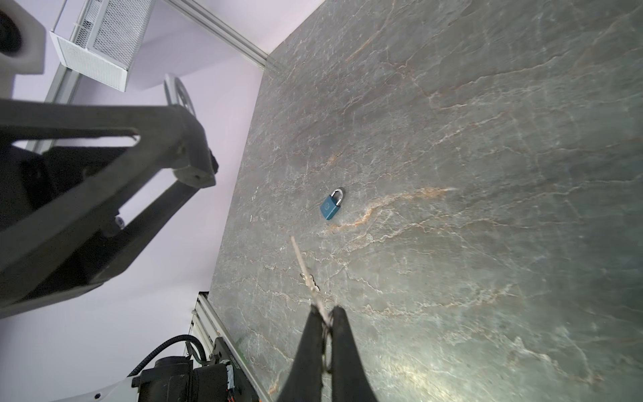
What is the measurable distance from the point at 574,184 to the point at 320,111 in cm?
33.8

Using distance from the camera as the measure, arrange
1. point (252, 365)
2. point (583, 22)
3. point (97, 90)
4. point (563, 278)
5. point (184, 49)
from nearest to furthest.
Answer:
point (563, 278)
point (583, 22)
point (252, 365)
point (97, 90)
point (184, 49)

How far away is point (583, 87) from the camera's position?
0.16m

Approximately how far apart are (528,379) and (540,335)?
28 millimetres

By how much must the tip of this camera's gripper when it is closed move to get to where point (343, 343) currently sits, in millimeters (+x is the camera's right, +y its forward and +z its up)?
(7, -22, 5)

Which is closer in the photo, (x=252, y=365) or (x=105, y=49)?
(x=252, y=365)

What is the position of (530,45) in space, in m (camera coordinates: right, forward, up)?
(0.173, 0.190, 0.117)

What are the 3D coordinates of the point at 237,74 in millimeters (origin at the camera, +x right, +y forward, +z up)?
(-281, 721, 356)

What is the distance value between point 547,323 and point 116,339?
80.5 centimetres

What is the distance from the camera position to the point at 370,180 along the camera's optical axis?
284 millimetres

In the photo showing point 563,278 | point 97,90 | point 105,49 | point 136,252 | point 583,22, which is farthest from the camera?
point 97,90

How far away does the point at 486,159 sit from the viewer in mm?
194

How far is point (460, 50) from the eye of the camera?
0.23 m

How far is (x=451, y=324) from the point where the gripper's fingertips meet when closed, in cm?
14.7

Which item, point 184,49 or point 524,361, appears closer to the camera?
point 524,361

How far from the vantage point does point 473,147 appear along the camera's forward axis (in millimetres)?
204

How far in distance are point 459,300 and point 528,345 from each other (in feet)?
0.15

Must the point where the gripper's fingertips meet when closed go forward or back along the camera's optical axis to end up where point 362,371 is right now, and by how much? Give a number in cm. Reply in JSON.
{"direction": "back", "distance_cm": 3.1}

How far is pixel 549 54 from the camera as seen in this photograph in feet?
0.58

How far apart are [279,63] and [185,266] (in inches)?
23.30

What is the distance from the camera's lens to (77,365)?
508 millimetres

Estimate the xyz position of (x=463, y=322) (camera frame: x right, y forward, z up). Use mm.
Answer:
(110, 180, -96)

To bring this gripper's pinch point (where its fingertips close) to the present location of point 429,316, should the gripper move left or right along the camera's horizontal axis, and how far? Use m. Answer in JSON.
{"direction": "right", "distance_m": 0.093}

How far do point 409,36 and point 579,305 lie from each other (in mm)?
302

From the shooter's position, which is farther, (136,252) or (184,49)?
(184,49)

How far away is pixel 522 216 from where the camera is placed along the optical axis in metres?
0.17

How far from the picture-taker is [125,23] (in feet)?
1.41
